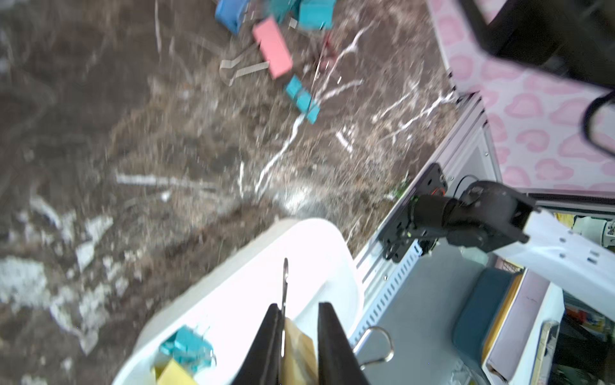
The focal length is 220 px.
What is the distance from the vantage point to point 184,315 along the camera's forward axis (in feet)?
0.591

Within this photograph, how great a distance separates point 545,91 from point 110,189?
0.725m

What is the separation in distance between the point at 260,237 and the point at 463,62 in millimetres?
564

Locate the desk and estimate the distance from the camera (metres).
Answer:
(133,167), 0.204 metres

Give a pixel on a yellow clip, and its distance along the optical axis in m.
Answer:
[298, 350], 0.071 m

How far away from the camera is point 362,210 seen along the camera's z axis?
351 millimetres

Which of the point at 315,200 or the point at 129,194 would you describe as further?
the point at 315,200

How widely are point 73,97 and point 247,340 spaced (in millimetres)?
294

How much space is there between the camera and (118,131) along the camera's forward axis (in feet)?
0.645

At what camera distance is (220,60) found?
0.232 meters

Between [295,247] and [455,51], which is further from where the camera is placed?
[455,51]

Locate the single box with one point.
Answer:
[325,243]

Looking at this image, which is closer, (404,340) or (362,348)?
(362,348)

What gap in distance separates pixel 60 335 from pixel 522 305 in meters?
0.762

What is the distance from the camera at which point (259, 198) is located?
266mm

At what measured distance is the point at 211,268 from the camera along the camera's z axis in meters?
0.245

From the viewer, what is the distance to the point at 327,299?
31.1 centimetres

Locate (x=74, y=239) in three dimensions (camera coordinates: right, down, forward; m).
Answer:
(-0.199, 0.039, 0.189)

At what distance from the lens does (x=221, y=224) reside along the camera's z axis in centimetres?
24.7

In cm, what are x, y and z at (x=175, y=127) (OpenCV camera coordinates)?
(-12.6, -6.0, 21.7)
